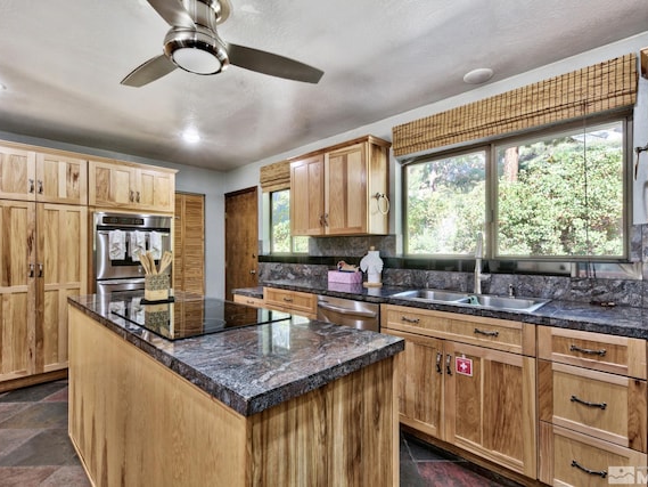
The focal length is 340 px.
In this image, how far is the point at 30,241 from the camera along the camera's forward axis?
117 inches

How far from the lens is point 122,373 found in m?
1.35

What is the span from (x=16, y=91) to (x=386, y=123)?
2961 millimetres

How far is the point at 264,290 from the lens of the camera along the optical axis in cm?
341

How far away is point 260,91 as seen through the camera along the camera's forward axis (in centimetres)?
257

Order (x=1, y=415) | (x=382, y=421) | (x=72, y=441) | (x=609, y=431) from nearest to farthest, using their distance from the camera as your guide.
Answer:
(x=382, y=421), (x=609, y=431), (x=72, y=441), (x=1, y=415)

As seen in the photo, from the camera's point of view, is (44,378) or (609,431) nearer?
(609,431)

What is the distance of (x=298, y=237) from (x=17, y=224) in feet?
8.74

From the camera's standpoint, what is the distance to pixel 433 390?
2.07m

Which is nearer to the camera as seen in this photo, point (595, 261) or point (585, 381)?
point (585, 381)

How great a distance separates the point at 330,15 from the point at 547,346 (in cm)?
197

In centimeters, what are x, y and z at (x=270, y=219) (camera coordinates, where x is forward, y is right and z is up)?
(445, -71, 32)

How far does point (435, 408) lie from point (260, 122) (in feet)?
8.98

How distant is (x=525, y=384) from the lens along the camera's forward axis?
1.73 metres

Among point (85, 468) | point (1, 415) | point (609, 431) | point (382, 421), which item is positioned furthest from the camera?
point (1, 415)

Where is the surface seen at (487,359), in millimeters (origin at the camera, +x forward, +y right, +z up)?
(1863, 891, -633)

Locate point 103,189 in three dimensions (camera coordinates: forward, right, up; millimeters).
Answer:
(3392, -2246, 544)

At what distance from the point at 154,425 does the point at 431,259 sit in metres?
2.27

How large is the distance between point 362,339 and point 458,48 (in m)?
1.84

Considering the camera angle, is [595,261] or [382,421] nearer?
[382,421]

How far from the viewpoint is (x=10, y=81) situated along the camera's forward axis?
234 centimetres

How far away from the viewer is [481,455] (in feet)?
6.18

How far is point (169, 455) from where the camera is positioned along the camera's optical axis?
3.36 feet
